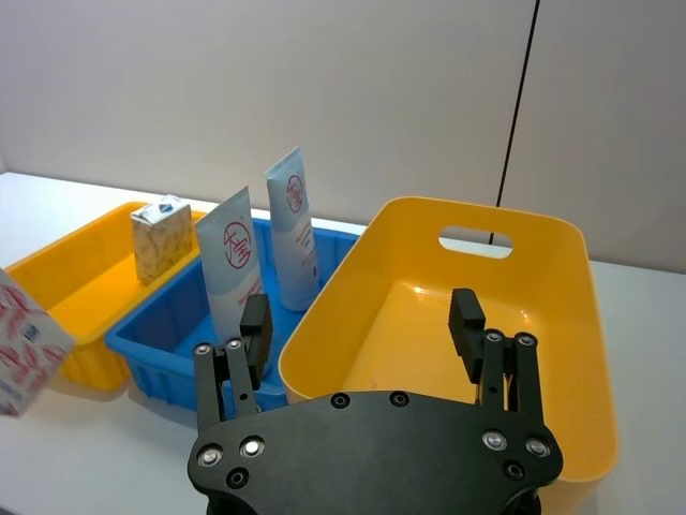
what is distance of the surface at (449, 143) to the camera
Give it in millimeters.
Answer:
Approximately 533 millimeters
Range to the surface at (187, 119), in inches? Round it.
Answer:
Approximately 26 inches
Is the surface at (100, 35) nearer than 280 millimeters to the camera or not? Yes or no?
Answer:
No
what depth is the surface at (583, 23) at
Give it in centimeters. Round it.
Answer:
Approximately 41 centimeters
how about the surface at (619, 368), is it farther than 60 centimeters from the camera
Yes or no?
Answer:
No
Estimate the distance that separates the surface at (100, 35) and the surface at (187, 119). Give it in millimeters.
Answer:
Approximately 168 millimeters
